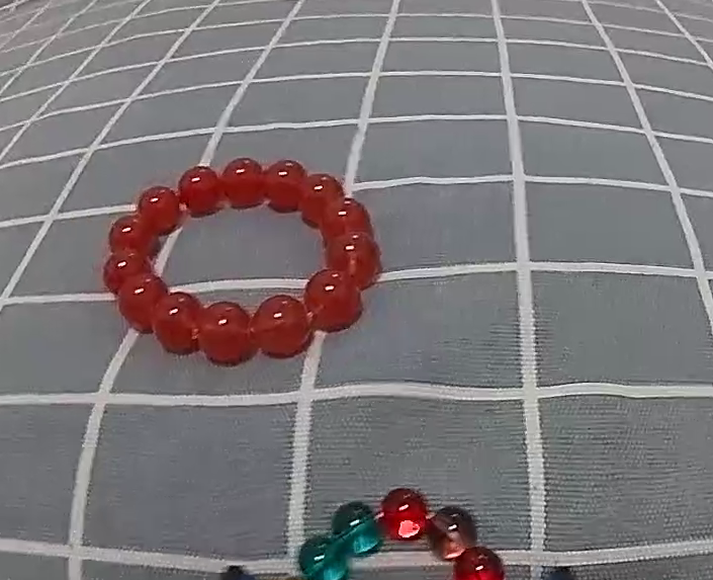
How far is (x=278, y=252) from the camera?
16.5 centimetres

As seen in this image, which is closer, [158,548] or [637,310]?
[158,548]

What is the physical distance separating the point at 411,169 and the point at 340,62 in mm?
85

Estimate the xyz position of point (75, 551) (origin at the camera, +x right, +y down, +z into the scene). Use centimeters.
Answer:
(-6.0, 5.1, 11.3)

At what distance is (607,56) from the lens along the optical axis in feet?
0.802

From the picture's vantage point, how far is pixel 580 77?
22.9 centimetres

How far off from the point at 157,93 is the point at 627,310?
0.198 m

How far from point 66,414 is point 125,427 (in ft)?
0.059

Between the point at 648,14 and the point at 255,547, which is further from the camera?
the point at 648,14

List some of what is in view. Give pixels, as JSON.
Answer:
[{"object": "red bracelet", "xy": [241, 258]}]

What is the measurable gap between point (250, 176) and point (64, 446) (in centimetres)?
9.2

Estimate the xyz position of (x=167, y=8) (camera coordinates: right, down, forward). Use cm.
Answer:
(-10.8, -16.6, 32.2)

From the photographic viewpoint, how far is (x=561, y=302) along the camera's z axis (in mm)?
146

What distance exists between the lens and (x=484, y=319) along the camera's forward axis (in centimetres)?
14.4

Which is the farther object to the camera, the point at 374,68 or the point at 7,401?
the point at 374,68

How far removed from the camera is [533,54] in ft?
0.803

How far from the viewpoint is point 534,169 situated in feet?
0.601

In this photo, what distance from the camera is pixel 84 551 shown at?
112 millimetres
